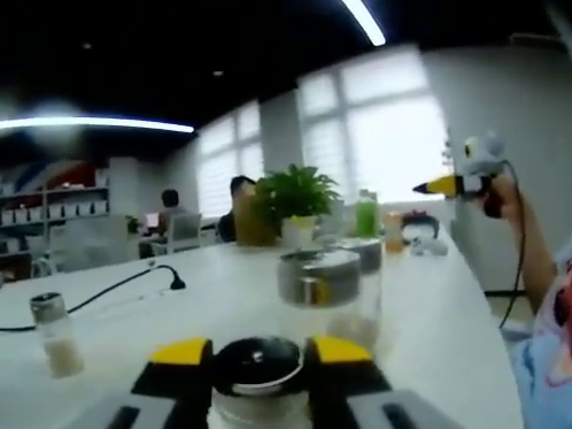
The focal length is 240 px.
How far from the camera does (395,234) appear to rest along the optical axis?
73.4cm

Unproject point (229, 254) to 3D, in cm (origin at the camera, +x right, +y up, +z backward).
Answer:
(-23.2, -16.4, -95.5)

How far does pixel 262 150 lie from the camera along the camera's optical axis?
330.1 cm

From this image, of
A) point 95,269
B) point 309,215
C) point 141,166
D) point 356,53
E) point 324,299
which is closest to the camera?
point 324,299

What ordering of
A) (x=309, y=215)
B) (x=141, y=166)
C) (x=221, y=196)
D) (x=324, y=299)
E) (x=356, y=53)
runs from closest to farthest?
1. (x=324, y=299)
2. (x=309, y=215)
3. (x=356, y=53)
4. (x=221, y=196)
5. (x=141, y=166)

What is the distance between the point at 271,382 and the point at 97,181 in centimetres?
527.5

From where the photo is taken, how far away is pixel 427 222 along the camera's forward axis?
82.3 cm

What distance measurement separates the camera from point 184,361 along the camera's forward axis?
79 millimetres

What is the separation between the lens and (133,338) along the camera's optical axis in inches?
9.50

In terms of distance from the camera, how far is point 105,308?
337mm

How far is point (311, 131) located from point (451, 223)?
6.213ft

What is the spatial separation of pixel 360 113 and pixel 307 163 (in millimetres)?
896

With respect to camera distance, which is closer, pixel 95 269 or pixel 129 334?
pixel 129 334

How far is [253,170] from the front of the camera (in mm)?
3422

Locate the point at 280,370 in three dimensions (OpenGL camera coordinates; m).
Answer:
(-0.001, -0.062, -0.082)

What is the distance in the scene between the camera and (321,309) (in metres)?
0.129

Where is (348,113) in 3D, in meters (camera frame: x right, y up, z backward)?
(0.731, 1.157, -2.522)

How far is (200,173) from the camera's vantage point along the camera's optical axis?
4197 millimetres

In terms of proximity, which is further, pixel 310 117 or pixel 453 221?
pixel 310 117

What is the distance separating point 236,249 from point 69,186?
4369mm

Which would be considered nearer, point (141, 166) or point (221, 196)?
point (221, 196)

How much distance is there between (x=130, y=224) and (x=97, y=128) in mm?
2418

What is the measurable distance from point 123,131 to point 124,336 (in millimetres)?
4984
